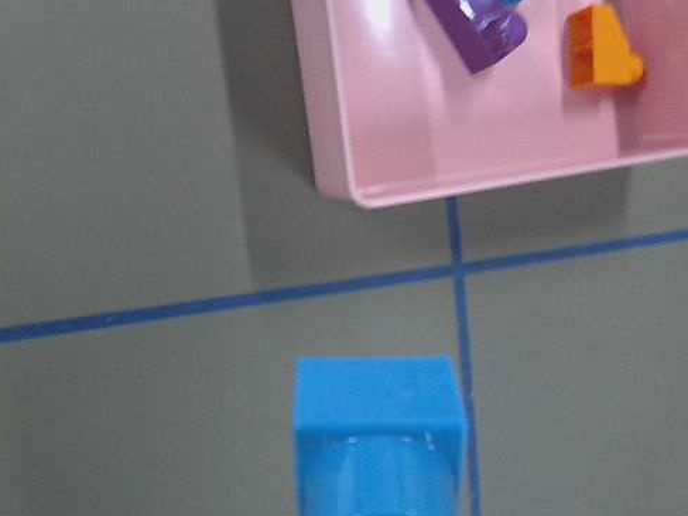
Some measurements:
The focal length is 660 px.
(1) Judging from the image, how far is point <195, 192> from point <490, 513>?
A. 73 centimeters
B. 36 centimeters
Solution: B.
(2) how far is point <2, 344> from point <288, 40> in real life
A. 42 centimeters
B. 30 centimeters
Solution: B.
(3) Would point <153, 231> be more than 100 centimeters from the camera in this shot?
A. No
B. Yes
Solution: A.
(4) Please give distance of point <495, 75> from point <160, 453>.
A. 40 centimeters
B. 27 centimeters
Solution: A.
